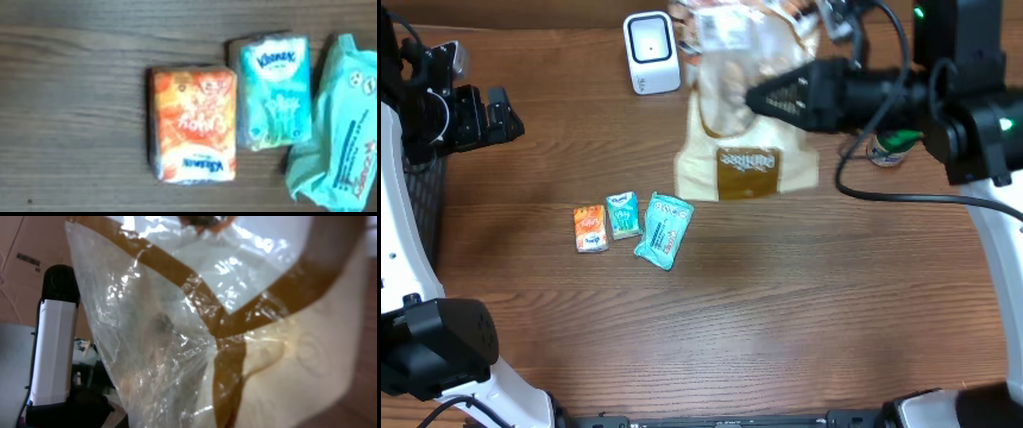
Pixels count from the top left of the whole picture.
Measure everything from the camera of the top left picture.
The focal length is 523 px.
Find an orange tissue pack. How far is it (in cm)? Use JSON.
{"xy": [191, 124], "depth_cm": 33.1}
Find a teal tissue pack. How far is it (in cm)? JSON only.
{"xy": [271, 90], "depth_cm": 34.2}
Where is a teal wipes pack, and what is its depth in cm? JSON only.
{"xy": [352, 125], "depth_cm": 36.9}
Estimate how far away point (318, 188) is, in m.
0.373
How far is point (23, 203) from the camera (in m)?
0.341
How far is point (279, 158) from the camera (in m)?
0.386
